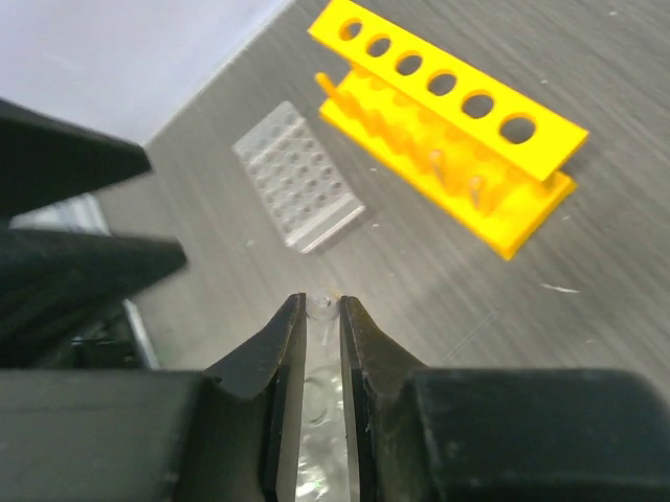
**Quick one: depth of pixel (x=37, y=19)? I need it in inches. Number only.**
16.6

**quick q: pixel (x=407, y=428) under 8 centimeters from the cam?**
yes

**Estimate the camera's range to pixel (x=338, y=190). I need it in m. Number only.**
0.370

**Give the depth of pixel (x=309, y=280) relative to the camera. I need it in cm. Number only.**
40.0

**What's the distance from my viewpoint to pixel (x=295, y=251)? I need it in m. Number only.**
0.413

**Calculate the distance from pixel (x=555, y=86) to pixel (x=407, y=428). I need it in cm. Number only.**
38.4

